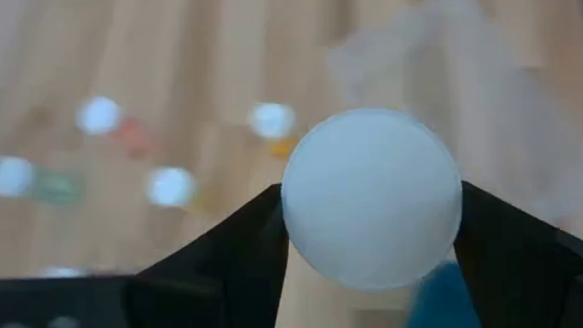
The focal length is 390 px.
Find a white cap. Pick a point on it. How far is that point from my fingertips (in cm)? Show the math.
Where the fingertips would meet: at (367, 201), depth ≈ 11.0 cm
White cap: at (9, 176), depth ≈ 26.3 cm
Forward = object depth - fingertip depth = 26.3 - 11.0 = 15.3 cm
Right of the fingertips ≈ -22.9 cm
Down from the fingertips ≈ 1.1 cm
Straight-line distance = sqrt(forward^2 + right^2 + down^2) = sqrt(15.3^2 + (-22.9)^2 + 1.1^2) = 27.6 cm
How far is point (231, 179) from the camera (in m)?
0.327
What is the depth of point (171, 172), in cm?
26.5
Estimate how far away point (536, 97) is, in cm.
35.5
